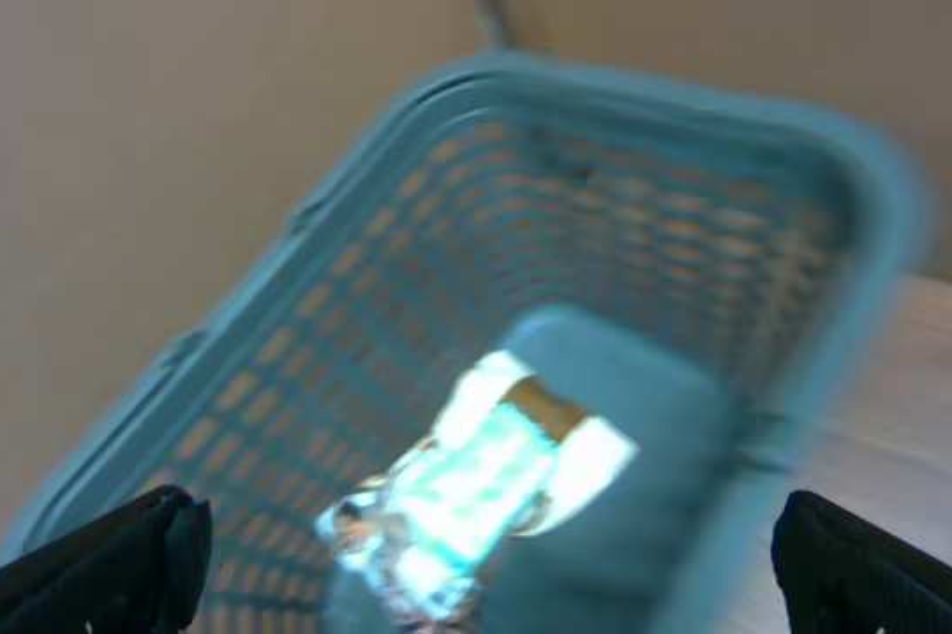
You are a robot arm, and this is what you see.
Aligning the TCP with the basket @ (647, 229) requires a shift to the right.
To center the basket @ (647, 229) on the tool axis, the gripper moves 116 millimetres to the right and 44 millimetres down.
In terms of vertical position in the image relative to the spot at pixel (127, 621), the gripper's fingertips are further up.
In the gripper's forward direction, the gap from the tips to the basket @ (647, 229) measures 303 millimetres.
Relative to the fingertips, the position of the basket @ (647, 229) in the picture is higher.
